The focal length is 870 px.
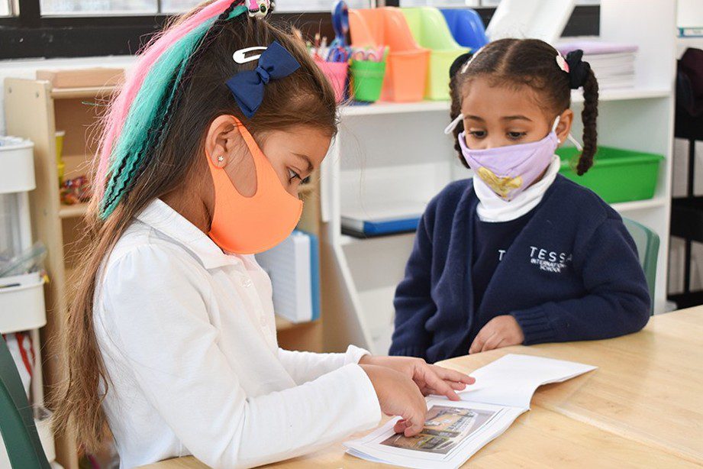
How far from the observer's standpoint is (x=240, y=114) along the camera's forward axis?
1068 mm

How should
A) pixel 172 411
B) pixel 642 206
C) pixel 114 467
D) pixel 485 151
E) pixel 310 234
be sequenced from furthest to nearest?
pixel 642 206 → pixel 310 234 → pixel 485 151 → pixel 114 467 → pixel 172 411

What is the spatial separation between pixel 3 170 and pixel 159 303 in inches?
50.9

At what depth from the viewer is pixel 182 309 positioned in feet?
3.20

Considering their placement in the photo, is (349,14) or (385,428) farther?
(349,14)

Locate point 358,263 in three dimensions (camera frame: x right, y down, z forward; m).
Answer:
(0.02, 0.10, 3.05)

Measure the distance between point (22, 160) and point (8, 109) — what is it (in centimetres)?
33

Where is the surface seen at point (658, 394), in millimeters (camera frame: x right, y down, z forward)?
(435, 227, 1235)

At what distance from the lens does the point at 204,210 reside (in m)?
1.11

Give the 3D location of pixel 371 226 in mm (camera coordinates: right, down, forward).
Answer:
(59, -24, 2590)

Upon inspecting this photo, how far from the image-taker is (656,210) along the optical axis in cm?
317

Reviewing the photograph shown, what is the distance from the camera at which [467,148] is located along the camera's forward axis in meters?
1.68

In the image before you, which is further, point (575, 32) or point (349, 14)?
point (575, 32)

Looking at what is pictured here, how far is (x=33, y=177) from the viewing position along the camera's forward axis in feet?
7.06

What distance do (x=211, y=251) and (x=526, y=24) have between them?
2.01 m

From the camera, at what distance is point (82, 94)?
2162mm

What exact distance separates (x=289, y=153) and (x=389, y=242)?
6.64ft

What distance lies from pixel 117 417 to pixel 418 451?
0.37 m

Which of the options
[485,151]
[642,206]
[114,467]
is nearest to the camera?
[114,467]

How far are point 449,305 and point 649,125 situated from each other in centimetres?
185

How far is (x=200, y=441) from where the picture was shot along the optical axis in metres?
0.96

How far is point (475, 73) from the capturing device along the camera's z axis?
5.49 feet

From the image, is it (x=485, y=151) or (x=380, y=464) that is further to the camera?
(x=485, y=151)
